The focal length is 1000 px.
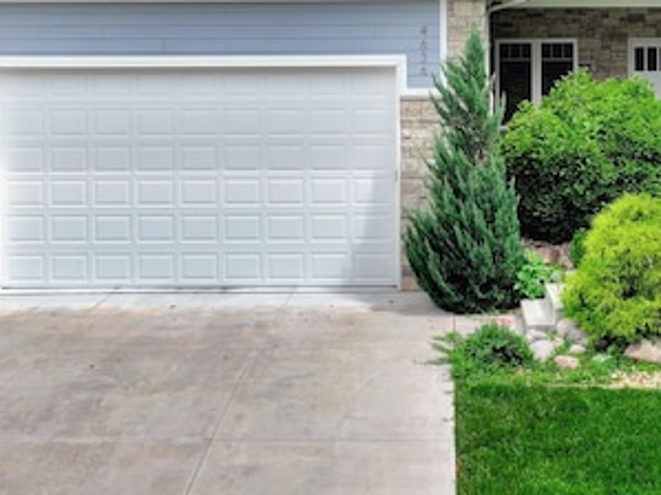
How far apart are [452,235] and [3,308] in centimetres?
419

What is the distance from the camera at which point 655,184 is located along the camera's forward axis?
9.82 metres

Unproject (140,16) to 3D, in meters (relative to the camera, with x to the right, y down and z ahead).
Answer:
(-1.82, -2.23, 9.68)

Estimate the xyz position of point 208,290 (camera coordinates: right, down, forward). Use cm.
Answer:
(-117, 40, 1002)

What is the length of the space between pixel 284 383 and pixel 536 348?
1.91 meters

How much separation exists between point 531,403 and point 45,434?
2.99 meters

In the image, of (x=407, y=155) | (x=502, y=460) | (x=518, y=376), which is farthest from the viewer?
(x=407, y=155)

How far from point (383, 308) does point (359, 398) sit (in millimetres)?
2462

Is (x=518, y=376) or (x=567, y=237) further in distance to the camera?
(x=567, y=237)

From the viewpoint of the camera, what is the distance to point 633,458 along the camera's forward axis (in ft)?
18.0

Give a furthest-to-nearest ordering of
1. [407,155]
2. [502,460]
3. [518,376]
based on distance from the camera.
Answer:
1. [407,155]
2. [518,376]
3. [502,460]

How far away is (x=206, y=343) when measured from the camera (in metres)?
8.23

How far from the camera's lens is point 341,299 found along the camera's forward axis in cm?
958

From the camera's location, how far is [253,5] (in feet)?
31.3

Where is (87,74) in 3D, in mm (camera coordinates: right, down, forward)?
(-2340, -1689, 9837)

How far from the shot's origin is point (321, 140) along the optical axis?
972 centimetres

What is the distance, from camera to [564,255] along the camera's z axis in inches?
383

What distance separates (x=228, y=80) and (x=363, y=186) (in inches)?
65.5

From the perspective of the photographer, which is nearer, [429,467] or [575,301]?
[429,467]

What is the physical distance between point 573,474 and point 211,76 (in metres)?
5.79

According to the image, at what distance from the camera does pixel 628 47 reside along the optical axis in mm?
14060

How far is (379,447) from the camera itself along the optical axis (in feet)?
19.5

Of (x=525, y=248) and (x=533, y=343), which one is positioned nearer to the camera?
(x=533, y=343)
